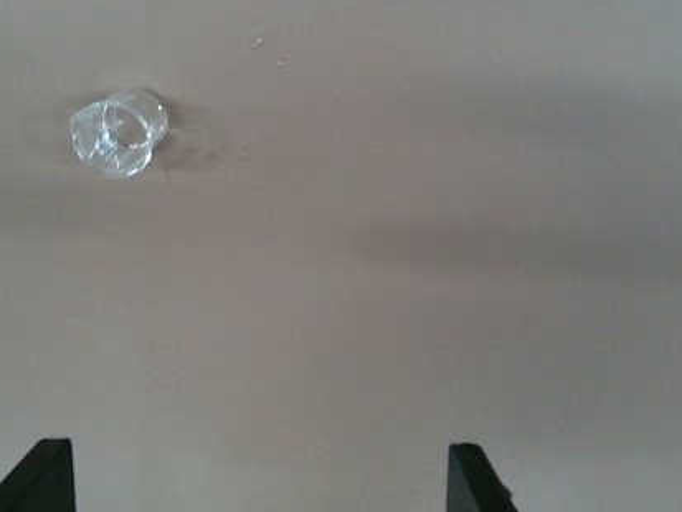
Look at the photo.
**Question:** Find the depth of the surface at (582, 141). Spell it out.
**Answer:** four hundred sixty-two millimetres

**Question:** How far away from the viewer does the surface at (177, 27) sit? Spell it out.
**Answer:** four hundred twelve millimetres

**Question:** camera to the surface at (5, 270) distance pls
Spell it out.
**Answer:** four hundred eighty millimetres

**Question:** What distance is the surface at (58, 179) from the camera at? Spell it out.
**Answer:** four hundred fifty-one millimetres

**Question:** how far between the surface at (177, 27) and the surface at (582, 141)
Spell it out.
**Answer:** two hundred ninety-four millimetres

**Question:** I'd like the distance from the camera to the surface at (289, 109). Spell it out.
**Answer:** four hundred forty millimetres

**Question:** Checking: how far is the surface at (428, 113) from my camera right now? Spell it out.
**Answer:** four hundred forty-seven millimetres

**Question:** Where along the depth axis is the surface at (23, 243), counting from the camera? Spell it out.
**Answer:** four hundred seventy-one millimetres

